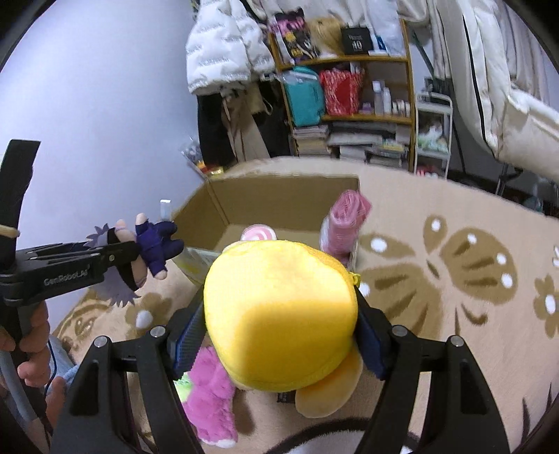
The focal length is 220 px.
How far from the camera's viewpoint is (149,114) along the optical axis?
93.9cm

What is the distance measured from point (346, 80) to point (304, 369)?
3.715ft

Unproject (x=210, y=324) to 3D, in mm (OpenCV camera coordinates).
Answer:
(-31, 42, 88)

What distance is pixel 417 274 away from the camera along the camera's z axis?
25.2 cm

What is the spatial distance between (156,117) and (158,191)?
1.500 ft

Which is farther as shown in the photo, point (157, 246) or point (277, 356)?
point (157, 246)

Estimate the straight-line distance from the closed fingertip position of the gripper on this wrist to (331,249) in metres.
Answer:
0.077

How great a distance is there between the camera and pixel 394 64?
0.783m

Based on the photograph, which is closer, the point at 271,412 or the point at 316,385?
the point at 316,385

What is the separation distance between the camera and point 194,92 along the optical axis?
0.770m

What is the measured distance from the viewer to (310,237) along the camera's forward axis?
345mm

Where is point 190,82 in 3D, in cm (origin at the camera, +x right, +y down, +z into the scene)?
(-39.1, -66.6, 73.1)

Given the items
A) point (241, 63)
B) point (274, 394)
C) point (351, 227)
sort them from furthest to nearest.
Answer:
point (241, 63) > point (274, 394) > point (351, 227)

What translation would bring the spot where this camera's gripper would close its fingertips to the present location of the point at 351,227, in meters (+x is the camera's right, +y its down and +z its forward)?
(0.056, -0.040, 0.035)

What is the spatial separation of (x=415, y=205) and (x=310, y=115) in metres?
0.859

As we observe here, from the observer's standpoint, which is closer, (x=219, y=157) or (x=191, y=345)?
(x=191, y=345)

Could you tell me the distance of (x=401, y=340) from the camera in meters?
0.065

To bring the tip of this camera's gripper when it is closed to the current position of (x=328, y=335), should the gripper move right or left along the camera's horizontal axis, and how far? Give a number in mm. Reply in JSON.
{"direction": "right", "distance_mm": 19}

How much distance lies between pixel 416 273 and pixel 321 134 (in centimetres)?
100.6

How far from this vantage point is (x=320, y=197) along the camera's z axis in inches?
11.63

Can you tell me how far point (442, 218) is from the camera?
0.312 meters

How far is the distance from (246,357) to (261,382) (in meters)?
0.013

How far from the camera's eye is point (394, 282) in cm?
25.6

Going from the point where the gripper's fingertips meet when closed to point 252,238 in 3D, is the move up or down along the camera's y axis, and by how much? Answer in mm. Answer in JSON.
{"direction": "up", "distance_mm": 28}

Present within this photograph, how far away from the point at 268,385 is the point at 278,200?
0.275m

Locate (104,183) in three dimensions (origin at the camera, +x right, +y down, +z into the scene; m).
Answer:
(-0.935, -0.257, 0.857)

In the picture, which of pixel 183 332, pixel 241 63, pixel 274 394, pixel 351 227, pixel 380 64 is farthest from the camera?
pixel 380 64
